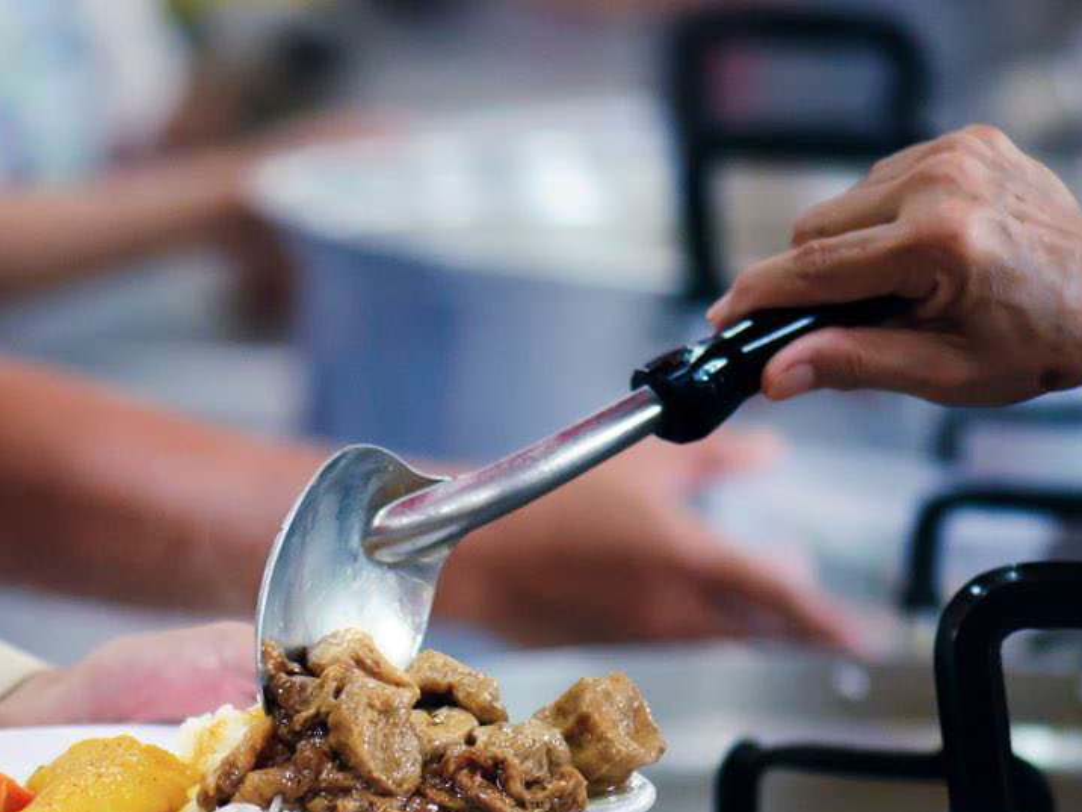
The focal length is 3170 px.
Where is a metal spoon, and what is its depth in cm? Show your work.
Pixel: (422, 517)
Endpoints: (254, 613), (893, 300)
Apparent span = √((893 − 254)² + (613 − 300)²) = 712 px
Actual span ≈ 24.6 cm
Depth = focal length × actual span / apparent span = 3170 × 24.6 / 712 = 109.5 cm
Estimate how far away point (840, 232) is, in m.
1.084
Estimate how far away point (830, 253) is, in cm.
105.4
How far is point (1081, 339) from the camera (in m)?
1.066
